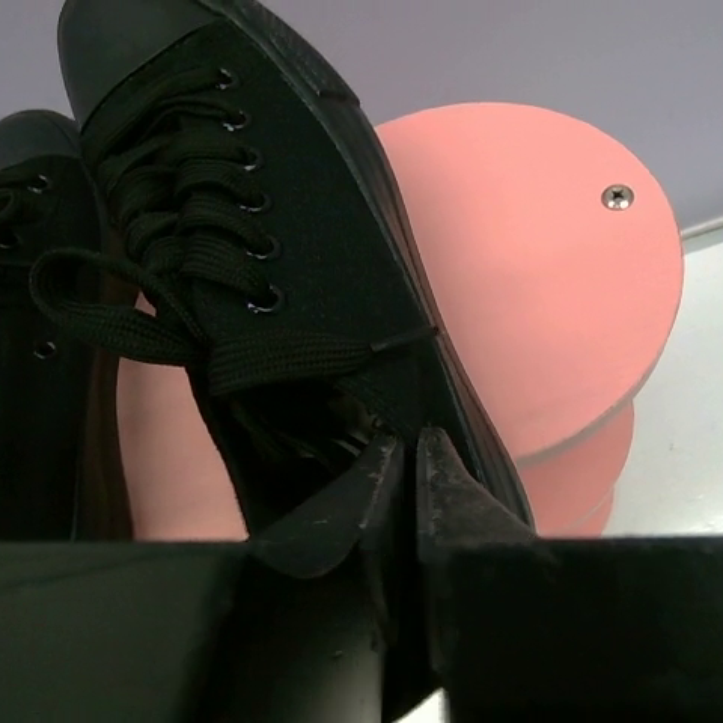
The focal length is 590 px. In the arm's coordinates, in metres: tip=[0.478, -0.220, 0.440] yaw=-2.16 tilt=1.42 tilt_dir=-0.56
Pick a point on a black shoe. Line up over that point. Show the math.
Black shoe: pixel (21, 202)
Spot straight below the gripper: (513, 627)
Offset right in the picture ≈ -0.142 m
Offset up in the picture ≈ 0.096 m
Picture right, in the arm's axes = (cos(yaw), sin(yaw)) = (cos(-2.16), sin(-2.16)) = (-0.556, -0.831)
Picture up, in the arm's axes = (-sin(yaw), cos(yaw)) = (0.831, -0.556)
Move = offset right · picture right + offset up · picture up = -0.142 · (-0.556, -0.831) + 0.096 · (0.831, -0.556) = (0.159, 0.065) m
Target = tip + move = (0.478, -0.220) + (0.159, 0.065) = (0.637, -0.155) m
Length of the move = √(0.159² + 0.065²) = 0.172 m
Lined up before moving (within 0.02 m)? 0.172 ≥ 0.02, so no
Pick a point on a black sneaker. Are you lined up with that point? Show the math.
Black sneaker: pixel (237, 158)
Spot straight below the gripper: (513, 627)
Offset right in the picture ≈ -0.052 m
Offset up in the picture ≈ 0.085 m
Picture right, in the arm's axes = (cos(yaw), sin(yaw)) = (cos(-2.16), sin(-2.16)) = (-0.556, -0.831)
Picture up, in the arm's axes = (-sin(yaw), cos(yaw)) = (0.831, -0.556)
Move = offset right · picture right + offset up · picture up = -0.052 · (-0.556, -0.831) + 0.085 · (0.831, -0.556) = (0.100, -0.004) m
Target = tip + move = (0.478, -0.220) + (0.100, -0.004) = (0.578, -0.224) m
Length of the move = √(0.100² + (-0.004)²) = 0.100 m
Lined up (within 0.02 m)? 0.100 ≥ 0.02, so no
